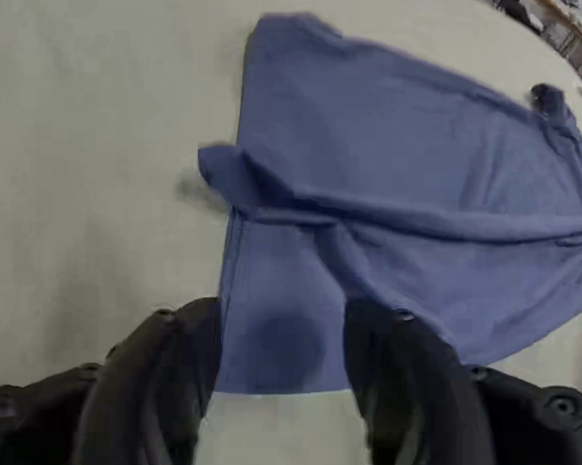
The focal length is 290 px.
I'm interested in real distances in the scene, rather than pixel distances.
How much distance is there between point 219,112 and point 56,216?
13.4cm

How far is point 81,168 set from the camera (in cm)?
15.1

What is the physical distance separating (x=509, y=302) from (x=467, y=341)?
6.1cm

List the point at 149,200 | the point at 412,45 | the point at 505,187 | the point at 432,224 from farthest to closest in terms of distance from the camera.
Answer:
1. the point at 412,45
2. the point at 505,187
3. the point at 432,224
4. the point at 149,200

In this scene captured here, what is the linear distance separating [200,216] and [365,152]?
0.132 meters

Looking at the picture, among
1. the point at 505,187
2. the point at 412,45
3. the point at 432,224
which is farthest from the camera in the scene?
the point at 412,45

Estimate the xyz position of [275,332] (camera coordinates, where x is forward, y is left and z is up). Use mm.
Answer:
(155, 8, -56)

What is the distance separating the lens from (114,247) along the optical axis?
14.5 centimetres

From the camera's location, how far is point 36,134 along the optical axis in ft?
0.475

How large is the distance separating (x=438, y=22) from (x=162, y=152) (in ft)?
1.687

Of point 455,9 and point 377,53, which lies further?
point 455,9

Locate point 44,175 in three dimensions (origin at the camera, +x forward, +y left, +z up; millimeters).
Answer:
(141, 161, 29)

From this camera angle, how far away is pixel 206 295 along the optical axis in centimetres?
15.3

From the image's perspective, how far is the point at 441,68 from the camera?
0.929 ft

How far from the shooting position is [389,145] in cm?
22.1

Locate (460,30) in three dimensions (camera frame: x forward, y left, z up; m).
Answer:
(0.389, -0.332, 0.360)

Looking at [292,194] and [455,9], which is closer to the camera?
[292,194]

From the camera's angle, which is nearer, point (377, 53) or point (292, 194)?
point (292, 194)

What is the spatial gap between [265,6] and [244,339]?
1.097 feet

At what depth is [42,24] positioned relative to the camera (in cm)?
17.1

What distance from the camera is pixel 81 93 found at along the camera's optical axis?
0.164 metres

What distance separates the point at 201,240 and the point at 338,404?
12.6cm

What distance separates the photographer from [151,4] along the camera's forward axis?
21.7 cm
